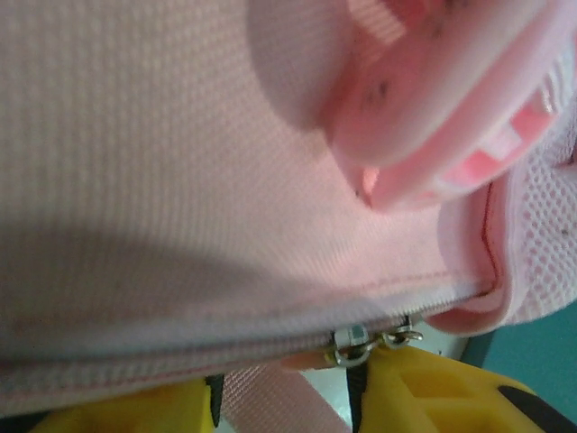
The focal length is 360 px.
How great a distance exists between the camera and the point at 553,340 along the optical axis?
18.6 centimetres

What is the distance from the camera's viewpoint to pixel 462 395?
0.064 metres

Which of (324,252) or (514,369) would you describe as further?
(514,369)

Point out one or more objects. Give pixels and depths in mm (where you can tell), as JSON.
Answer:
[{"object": "metal zip slider", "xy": [356, 341], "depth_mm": 74}, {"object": "pink webbing strip", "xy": [279, 401]}]

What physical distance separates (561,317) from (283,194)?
204 mm

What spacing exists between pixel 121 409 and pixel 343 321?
0.044 m

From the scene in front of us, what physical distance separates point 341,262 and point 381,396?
0.027 metres

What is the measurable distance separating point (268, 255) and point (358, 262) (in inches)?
0.86

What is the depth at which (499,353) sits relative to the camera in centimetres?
17.4

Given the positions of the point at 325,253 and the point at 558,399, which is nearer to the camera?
the point at 325,253

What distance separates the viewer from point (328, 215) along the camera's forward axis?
7.6 centimetres

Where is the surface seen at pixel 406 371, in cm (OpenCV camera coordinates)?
(2.5, 3.0, 7.1)

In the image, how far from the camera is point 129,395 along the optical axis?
0.060 m

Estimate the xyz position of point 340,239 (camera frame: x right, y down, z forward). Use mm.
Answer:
(13, 4, 78)

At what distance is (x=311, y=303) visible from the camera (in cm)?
7.3

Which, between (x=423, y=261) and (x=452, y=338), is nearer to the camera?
(x=423, y=261)

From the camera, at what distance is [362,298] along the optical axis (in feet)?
0.256

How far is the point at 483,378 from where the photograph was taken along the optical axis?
67 millimetres
